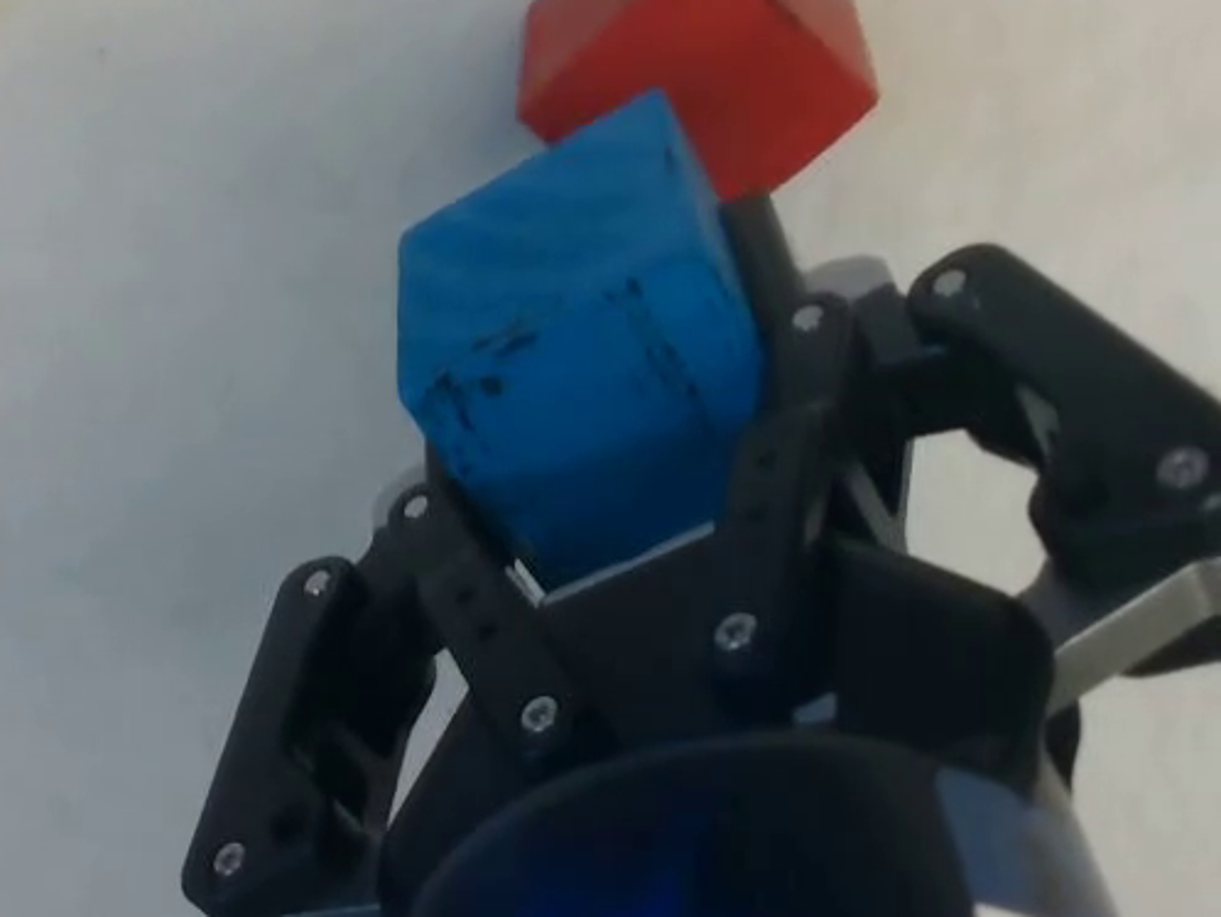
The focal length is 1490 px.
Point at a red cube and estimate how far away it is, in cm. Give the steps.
Location: (734, 20)
Edge pixels: (523, 63), (869, 63)
Span in pixels = 869 - 523 = 346 px
Physical span ≈ 6.6 cm
Depth = focal length · physical span / span in pixels = 1490 · 6.6 / 346 = 28.4 cm
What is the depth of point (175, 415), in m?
0.41
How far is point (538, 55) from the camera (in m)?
0.30
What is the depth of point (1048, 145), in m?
0.34
